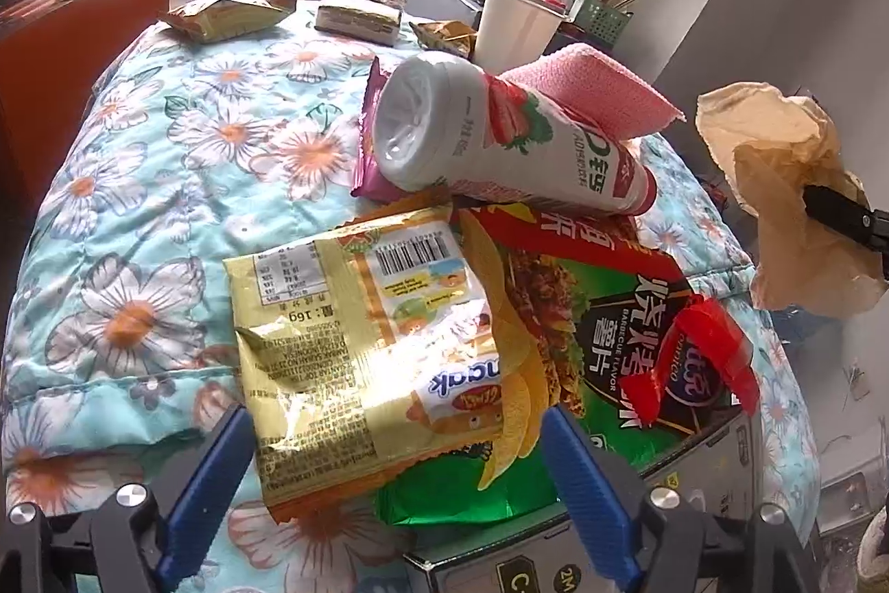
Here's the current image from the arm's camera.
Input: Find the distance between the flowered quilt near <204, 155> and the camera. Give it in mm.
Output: The flowered quilt near <204, 155> sits 195 mm from the camera.
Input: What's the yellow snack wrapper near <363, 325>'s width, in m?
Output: The yellow snack wrapper near <363, 325> has a width of 0.082 m.
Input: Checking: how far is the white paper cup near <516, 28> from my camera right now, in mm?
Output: The distance between the lens and the white paper cup near <516, 28> is 290 mm.
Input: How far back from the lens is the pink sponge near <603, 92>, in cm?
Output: From the viewpoint of this photo, the pink sponge near <603, 92> is 18.6 cm away.
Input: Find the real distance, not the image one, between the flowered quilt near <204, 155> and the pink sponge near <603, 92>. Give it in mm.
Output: The Euclidean distance from the flowered quilt near <204, 155> to the pink sponge near <603, 92> measures 215 mm.
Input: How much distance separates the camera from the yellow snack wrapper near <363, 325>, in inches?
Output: The depth of the yellow snack wrapper near <363, 325> is 5.5 in.
